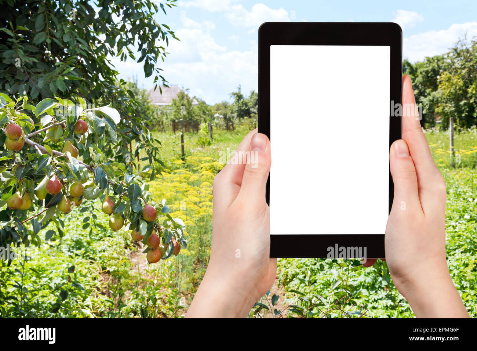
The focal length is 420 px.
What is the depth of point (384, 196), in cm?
36.4
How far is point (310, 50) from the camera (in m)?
0.359
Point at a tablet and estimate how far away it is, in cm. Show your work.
Pixel: (329, 134)
Opposite edges: (329, 257), (331, 24)
Span in pixels = √((331 - 329)² + (257 - 24)²) = 233 px
Physical span ≈ 20.0 cm
Distance from the camera = focal length × physical span / span in pixels = 420 × 20.0 / 233 = 36.1 cm
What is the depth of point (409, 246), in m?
0.352
